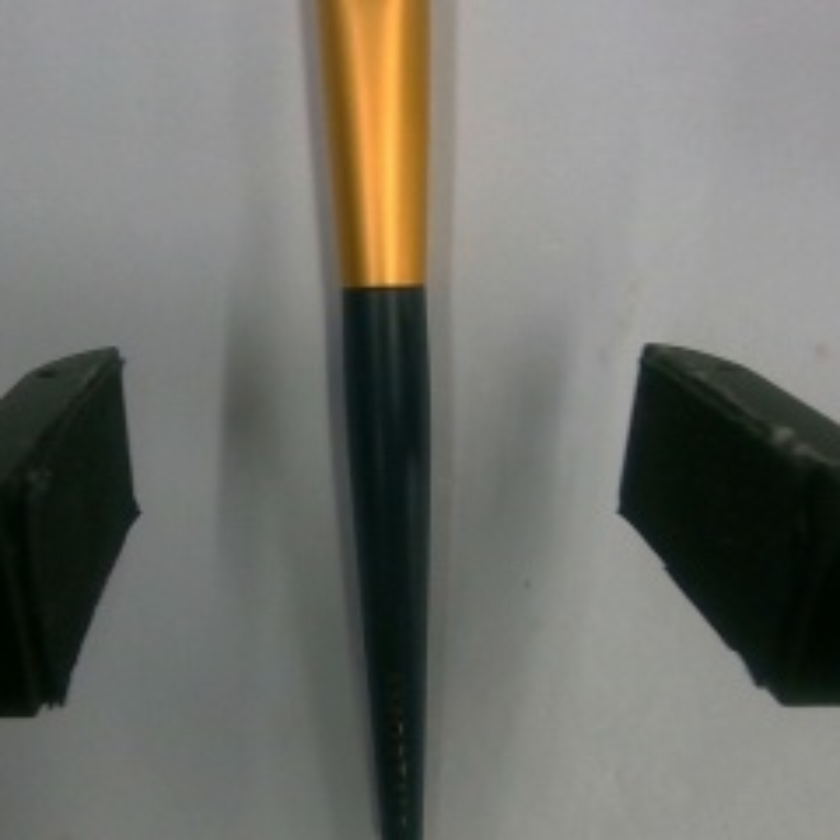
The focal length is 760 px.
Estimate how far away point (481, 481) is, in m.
0.12
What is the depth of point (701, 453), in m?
0.09
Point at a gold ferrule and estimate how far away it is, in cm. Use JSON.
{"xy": [358, 40], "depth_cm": 10.2}
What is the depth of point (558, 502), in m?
0.12
